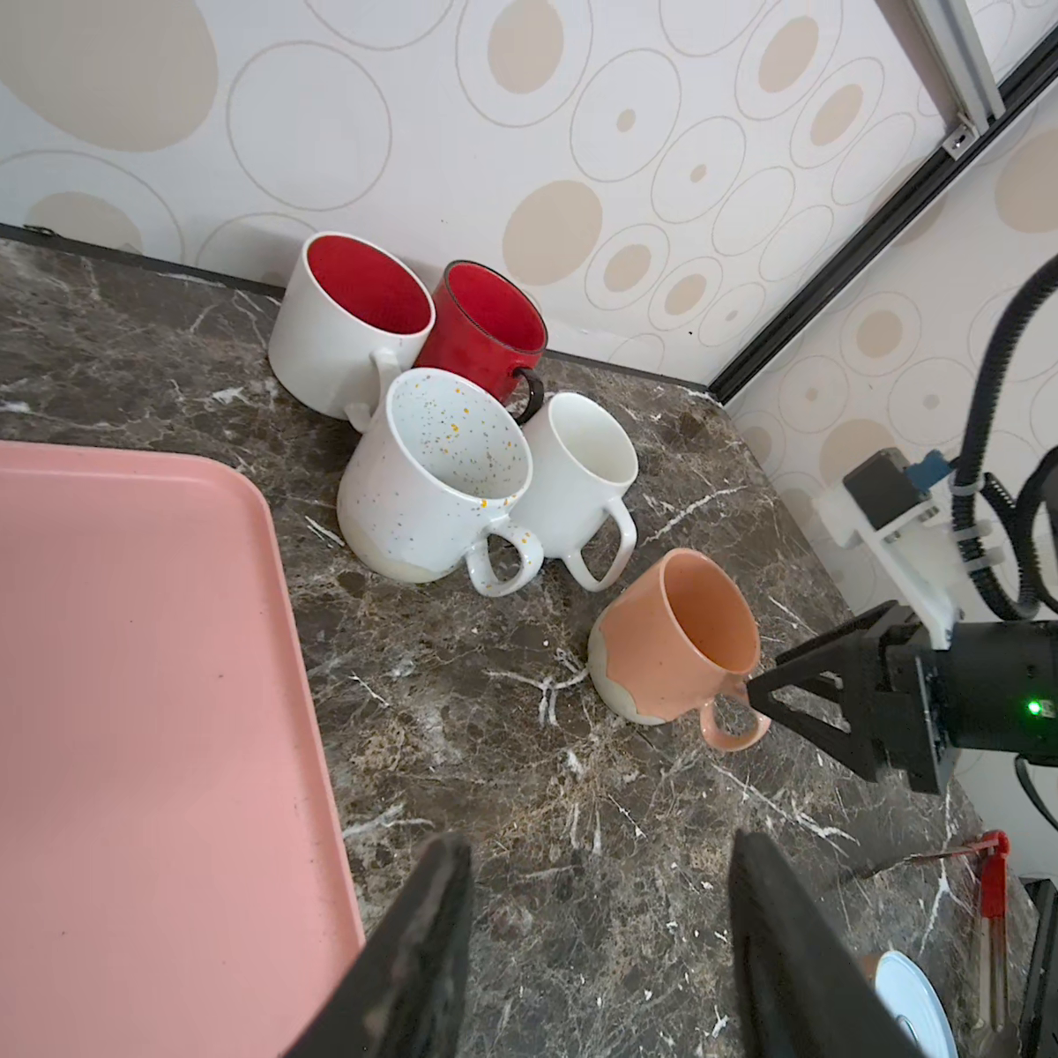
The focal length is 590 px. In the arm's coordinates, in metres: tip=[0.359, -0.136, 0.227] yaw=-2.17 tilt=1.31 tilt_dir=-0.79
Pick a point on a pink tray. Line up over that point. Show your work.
Pink tray: pixel (36, 686)
Where the gripper would land: (252, 1043)
Error right in the image ≈ -0.119 m
Error up in the image ≈ 0.096 m
Image right, in the arm's axes = (cos(yaw), sin(yaw)) = (cos(-2.17), sin(-2.17)) = (-0.564, -0.826)
Image up, in the arm's axes = (-sin(yaw), cos(yaw)) = (0.826, -0.564)
Move = error right · image right + error up · image up = -0.119 · (-0.564, -0.826) + 0.096 · (0.826, -0.564) = (0.146, 0.044) m
New position = tip + move = (0.359, -0.136) + (0.146, 0.044) = (0.505, -0.092) m
Length of the move = √(0.146² + 0.044²) = 0.152 m
Lined up to begin with (within 0.02 m)? 0.152 ≥ 0.02, so no
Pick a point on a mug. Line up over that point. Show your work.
Mug: pixel (677, 642)
Where the gripper would land: (252, 1043)
Error right in the image ≈ 0.154 m
Error up in the image ≈ 0.179 m
Image right, in the arm's axes = (cos(yaw), sin(yaw)) = (cos(-2.17), sin(-2.17)) = (-0.564, -0.826)
Image up, in the arm's axes = (-sin(yaw), cos(yaw)) = (0.826, -0.564)
Move = error right · image right + error up · image up = 0.154 · (-0.564, -0.826) + 0.179 · (0.826, -0.564) = (0.061, -0.228) m
New position = tip + move = (0.359, -0.136) + (0.061, -0.228) = (0.420, -0.364) m
Length of the move = √(0.061² + (-0.228)²) = 0.236 m
Lined up to begin with (within 0.02 m)? 0.236 ≥ 0.02, so no
